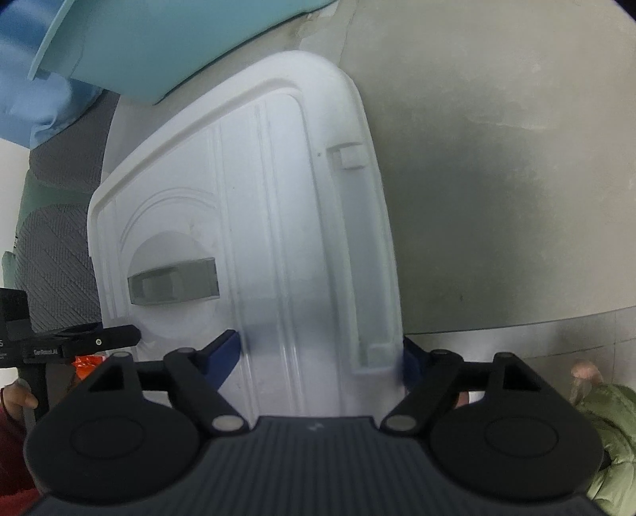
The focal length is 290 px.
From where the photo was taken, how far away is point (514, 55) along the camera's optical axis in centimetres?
11.9

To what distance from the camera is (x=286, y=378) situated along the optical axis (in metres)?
0.138

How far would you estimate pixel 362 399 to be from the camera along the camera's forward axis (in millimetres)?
115

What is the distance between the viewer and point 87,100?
539 mm

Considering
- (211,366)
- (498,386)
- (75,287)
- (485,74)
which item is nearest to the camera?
(498,386)

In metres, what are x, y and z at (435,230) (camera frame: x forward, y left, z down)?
(0.140, -0.061, -0.019)

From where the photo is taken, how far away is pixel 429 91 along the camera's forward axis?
14.7 cm

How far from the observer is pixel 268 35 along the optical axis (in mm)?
181

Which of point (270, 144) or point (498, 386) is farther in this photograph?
point (270, 144)

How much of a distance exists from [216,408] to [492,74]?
0.693 ft

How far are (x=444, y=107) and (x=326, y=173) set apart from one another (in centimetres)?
9.2

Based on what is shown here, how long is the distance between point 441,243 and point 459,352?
0.054 meters

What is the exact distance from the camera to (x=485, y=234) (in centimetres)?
12.7

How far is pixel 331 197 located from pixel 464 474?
0.105m

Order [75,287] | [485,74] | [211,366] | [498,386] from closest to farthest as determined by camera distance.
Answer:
[498,386], [211,366], [485,74], [75,287]

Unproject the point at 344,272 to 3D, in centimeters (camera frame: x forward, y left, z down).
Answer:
(12.1, -1.2, 0.2)

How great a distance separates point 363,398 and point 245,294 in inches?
3.11

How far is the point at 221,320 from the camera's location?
0.531ft

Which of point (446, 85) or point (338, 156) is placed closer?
point (338, 156)

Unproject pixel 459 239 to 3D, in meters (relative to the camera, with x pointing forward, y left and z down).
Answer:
(0.133, -0.072, -0.014)

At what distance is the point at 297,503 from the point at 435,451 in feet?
0.091

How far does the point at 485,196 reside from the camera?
0.129 meters

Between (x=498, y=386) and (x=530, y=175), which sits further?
(x=530, y=175)
